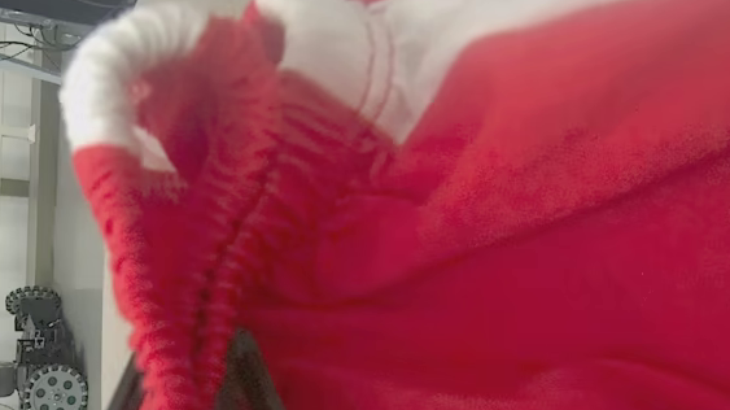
<question>Give me the depth of the surface at x=29, y=262. A rough figure will do. Spell it out.</question>
<answer>Two hundred twenty-six centimetres.</answer>
<question>Calculate the distance from the surface at x=572, y=34 to the surface at x=467, y=306. A rough figure will do. Spell it out.</question>
<answer>Six centimetres.</answer>
<question>What distance separates the surface at x=534, y=385 from the camera? A rough figure will do. Spell it out.</question>
<answer>Thirteen centimetres.</answer>
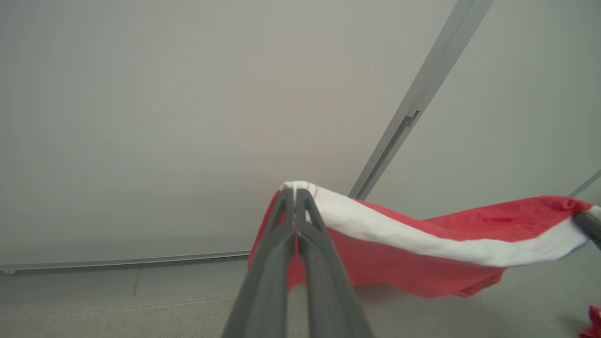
<question>Give me the depth of the surface at x=57, y=252. A rough figure will do. Spell it out.</question>
<answer>Thirty-nine centimetres.</answer>
<question>Calculate the distance from the surface at x=262, y=171 to the surface at x=339, y=34. A rough figure will do. Spell it out.</question>
<answer>Twenty-four centimetres.</answer>
<question>What distance separates the surface at x=123, y=170 from the camera? A rough figure will do. Spell it out.</question>
<answer>Thirty-three centimetres.</answer>
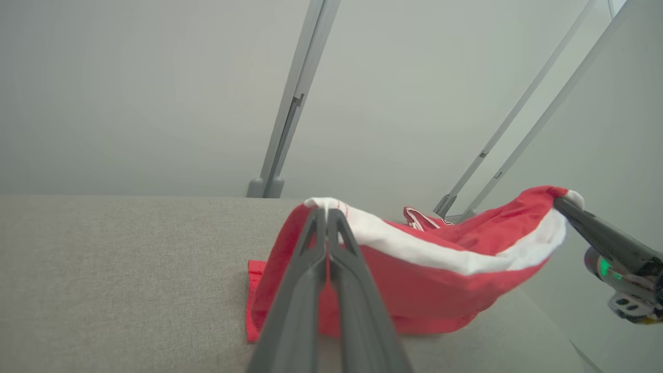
<question>Give me the depth of the surface at x=544, y=203. A rough figure will do. Spell it out.</question>
<answer>Twenty-two centimetres.</answer>
<question>Calculate the distance from the surface at x=50, y=255 to the surface at x=295, y=156. A rough figure will do. Spell it out.</question>
<answer>Fifty-nine centimetres.</answer>
<question>What distance separates the surface at x=87, y=286 from the camera? A rough figure will do. Spell it out.</question>
<answer>Twenty-three centimetres.</answer>
